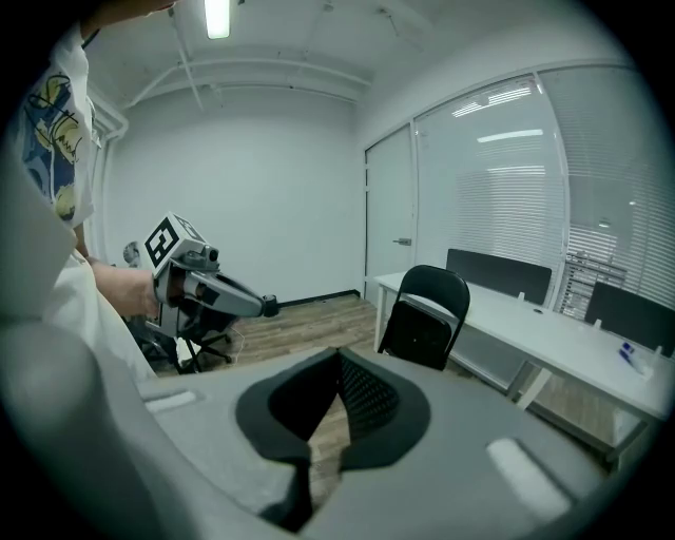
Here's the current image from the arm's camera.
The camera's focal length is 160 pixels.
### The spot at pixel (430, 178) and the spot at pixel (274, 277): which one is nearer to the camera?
spot at pixel (430, 178)

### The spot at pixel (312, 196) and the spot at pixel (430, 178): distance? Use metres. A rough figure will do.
1.5

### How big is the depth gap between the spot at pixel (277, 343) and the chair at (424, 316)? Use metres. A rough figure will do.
0.8

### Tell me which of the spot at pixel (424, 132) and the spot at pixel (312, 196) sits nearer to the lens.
spot at pixel (424, 132)

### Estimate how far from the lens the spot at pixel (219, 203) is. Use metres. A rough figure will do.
1.7

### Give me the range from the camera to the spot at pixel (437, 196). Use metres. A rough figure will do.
1.2

